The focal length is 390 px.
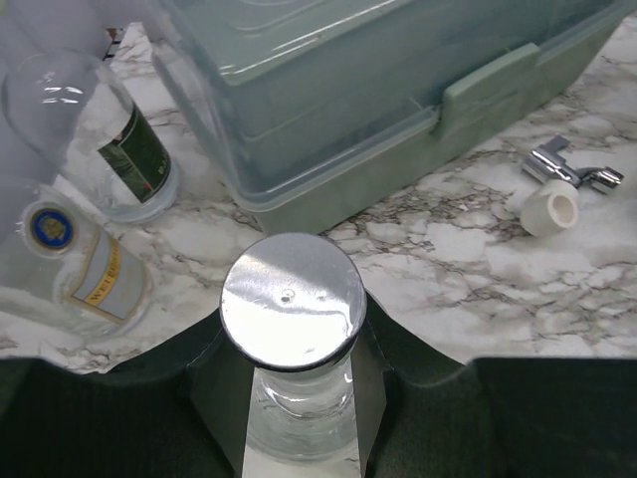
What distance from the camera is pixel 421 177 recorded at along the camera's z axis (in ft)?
1.36

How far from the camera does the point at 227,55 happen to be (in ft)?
0.68

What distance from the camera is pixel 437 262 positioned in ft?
1.22

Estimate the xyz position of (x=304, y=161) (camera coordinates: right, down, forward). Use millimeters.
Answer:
(-12, -58, 275)

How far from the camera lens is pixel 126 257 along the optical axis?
0.33 metres

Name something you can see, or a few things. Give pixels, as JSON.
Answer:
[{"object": "clear bottle", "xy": [292, 309]}]

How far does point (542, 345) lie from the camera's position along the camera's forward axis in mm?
329

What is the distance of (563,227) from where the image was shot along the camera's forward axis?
0.33m

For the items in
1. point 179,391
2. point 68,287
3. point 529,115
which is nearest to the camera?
point 179,391

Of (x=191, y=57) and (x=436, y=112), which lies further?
(x=436, y=112)

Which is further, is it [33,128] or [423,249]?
[423,249]

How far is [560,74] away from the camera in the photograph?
39.1 cm

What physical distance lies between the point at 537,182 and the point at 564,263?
0.09 m

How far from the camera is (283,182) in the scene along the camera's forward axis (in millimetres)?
278

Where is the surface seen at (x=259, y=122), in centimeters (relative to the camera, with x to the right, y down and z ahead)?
(-3.7, -7.2, 23.2)

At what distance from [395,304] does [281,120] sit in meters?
0.20

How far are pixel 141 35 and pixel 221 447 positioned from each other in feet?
2.08

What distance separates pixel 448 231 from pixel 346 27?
0.23m
